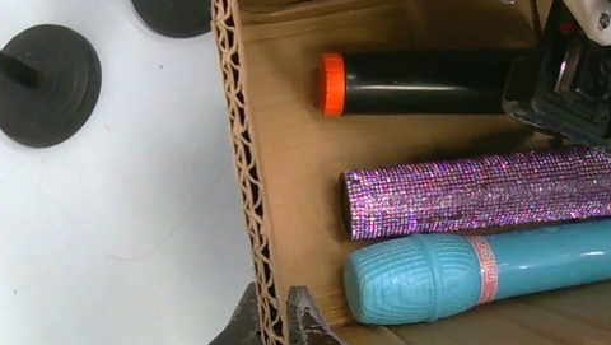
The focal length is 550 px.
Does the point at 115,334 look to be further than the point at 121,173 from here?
No

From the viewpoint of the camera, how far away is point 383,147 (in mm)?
305

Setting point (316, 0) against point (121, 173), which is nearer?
point (316, 0)

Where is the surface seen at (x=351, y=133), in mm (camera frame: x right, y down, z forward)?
(25, -21, 305)

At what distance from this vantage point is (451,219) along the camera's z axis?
27.9cm

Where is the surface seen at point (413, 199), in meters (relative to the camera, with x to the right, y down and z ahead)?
(0.054, 0.014, 0.277)

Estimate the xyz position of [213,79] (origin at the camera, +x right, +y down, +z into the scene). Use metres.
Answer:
(-0.075, -0.074, 0.451)

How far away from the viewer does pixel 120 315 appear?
1.396ft

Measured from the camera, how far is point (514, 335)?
247 mm

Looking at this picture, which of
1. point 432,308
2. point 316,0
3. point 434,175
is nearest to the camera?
point 432,308

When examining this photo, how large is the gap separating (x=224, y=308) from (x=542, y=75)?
0.928 ft

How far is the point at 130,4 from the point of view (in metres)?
0.487

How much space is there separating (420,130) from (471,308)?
0.101 m

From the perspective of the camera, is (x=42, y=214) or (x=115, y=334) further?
(x=42, y=214)

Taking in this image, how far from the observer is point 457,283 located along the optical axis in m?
0.261

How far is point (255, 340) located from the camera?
0.319 feet

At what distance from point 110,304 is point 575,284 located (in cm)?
33.6

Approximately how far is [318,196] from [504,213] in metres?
0.096

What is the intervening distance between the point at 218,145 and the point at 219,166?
0.055 feet

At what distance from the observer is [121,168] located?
45.4 centimetres

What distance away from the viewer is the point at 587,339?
0.228 meters

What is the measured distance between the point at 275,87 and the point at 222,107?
146 millimetres

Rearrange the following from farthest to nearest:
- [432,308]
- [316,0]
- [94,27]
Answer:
[94,27] > [316,0] > [432,308]
